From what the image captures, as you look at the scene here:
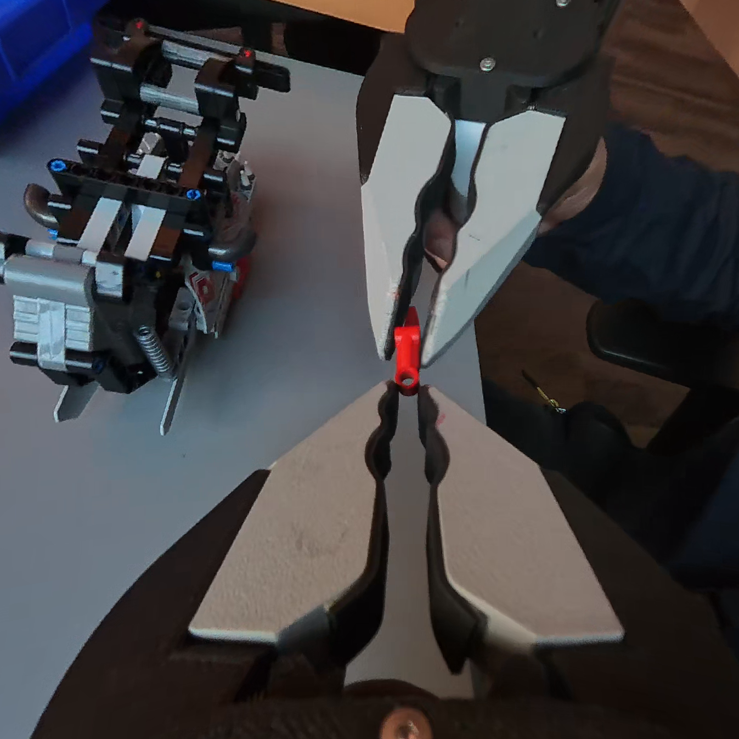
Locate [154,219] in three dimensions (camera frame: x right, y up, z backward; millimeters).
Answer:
(-82, 57, -193)

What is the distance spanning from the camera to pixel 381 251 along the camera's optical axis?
157 millimetres

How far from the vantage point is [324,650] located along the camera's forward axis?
64mm

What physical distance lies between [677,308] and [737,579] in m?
0.198

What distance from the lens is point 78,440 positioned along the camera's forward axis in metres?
0.206

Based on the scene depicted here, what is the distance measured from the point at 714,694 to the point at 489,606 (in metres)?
0.030

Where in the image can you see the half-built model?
(129, 244)

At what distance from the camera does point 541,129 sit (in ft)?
0.538

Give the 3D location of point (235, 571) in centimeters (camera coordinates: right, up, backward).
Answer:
(-2.2, -3.4, -7.2)

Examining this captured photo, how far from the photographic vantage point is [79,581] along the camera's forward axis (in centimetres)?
17.1

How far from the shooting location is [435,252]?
0.792 feet

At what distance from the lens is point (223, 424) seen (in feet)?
0.723

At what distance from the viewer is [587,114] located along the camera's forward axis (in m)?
0.164

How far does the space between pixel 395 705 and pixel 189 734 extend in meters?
0.023

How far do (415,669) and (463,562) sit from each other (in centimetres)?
12.9
